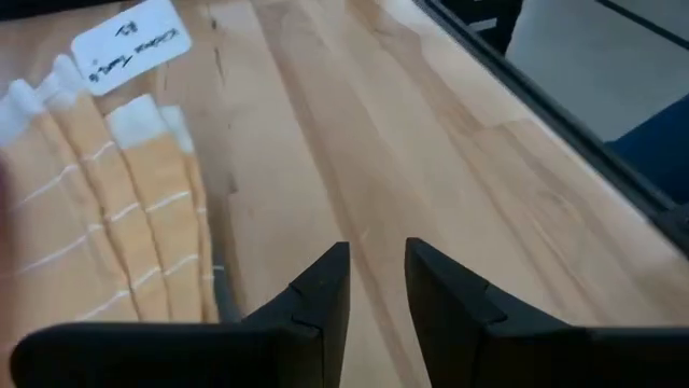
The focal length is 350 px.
Q1. camera image wise should i go up or down to be aiming at the white label
A1. Looks like up.

Q2. lateral delta fingertips to the white label
A2. That's 106 millimeters left.

Q3. Does the TCP fall short of the white label after 160 millimeters along its heading? (Y/N)
A3. N

